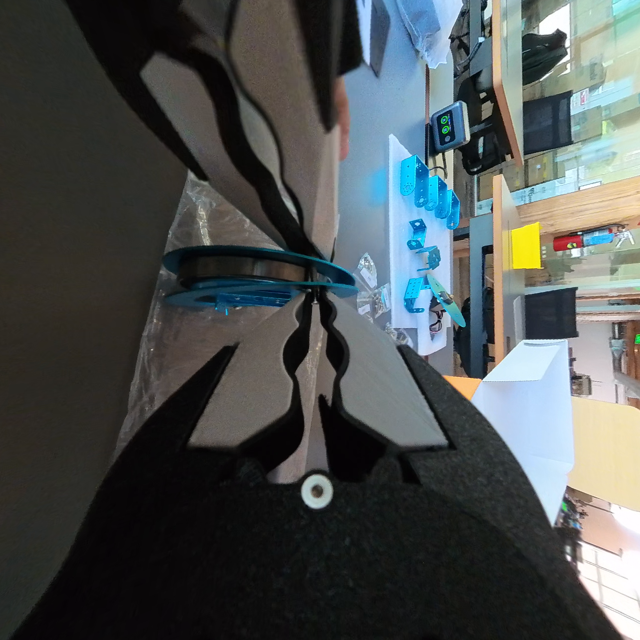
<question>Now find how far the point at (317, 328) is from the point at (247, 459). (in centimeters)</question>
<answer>~24.4 centimeters</answer>
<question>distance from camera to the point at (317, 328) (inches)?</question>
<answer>~12.0 inches</answer>
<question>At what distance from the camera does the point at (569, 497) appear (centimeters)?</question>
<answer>~439.1 centimeters</answer>
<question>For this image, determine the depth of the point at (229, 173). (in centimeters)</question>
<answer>~11.7 centimeters</answer>
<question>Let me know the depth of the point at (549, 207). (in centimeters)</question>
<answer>~206.0 centimeters</answer>
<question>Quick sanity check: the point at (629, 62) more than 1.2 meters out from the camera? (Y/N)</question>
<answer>Y</answer>
